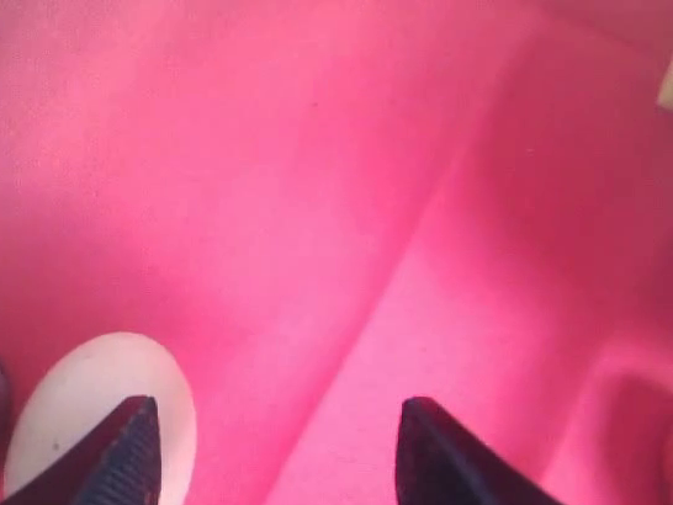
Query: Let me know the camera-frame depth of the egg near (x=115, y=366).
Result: 13.6 cm or so.
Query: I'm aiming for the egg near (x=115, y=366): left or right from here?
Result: Pretty sure it's left.
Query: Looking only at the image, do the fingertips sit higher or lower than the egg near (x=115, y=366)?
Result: The fingertips are lower in the image.
